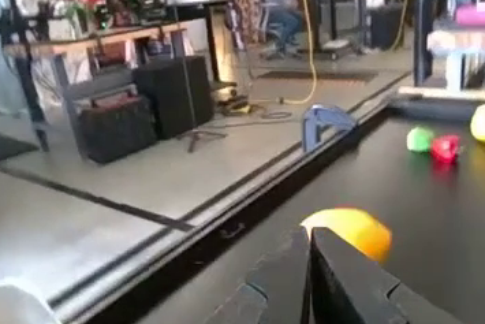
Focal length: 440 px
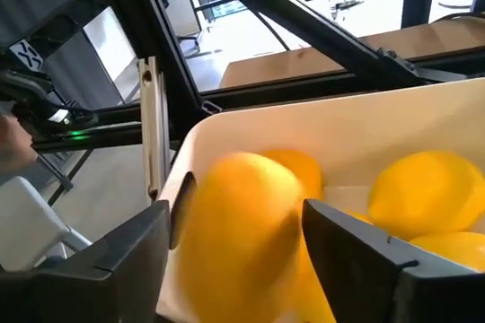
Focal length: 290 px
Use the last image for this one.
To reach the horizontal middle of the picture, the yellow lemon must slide left.
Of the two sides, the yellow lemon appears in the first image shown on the right.
